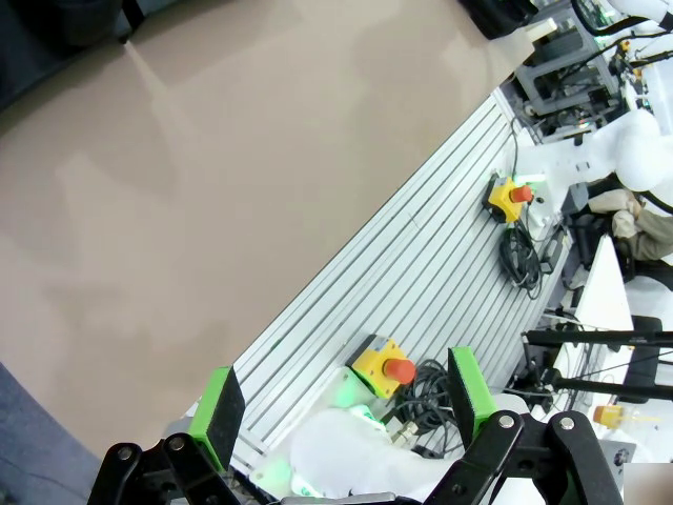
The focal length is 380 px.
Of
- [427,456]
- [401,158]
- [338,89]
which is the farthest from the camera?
[427,456]

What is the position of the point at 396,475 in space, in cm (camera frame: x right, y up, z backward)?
(7.1, -25.6, -40.0)

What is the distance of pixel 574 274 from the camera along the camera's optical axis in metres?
2.623

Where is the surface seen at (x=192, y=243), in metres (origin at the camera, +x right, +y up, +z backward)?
(-0.147, 0.015, -0.369)

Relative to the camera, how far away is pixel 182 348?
35.9 centimetres

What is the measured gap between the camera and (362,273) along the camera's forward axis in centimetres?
64.6

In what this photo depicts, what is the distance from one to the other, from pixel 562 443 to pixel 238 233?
0.364m

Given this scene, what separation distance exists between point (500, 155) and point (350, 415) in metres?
0.713

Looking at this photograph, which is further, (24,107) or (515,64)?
(515,64)

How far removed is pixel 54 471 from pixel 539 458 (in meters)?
1.440

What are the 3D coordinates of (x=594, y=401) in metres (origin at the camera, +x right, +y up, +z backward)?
(0.837, -0.464, -0.982)

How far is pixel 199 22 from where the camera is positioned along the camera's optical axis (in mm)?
370

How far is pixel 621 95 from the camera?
76.22 inches

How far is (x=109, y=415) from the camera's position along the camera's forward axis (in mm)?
312

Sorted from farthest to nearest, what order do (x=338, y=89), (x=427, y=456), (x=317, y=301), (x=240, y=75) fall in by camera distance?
1. (x=427, y=456)
2. (x=317, y=301)
3. (x=338, y=89)
4. (x=240, y=75)

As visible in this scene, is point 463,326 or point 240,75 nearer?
point 240,75

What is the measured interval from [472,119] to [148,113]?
73.8 centimetres

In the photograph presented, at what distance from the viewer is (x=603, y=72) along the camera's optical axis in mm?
1778

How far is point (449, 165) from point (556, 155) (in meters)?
0.287

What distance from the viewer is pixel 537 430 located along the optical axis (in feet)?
0.304

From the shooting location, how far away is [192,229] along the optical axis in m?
0.369

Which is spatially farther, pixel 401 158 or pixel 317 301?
pixel 317 301

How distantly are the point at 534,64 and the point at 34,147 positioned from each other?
2.752m
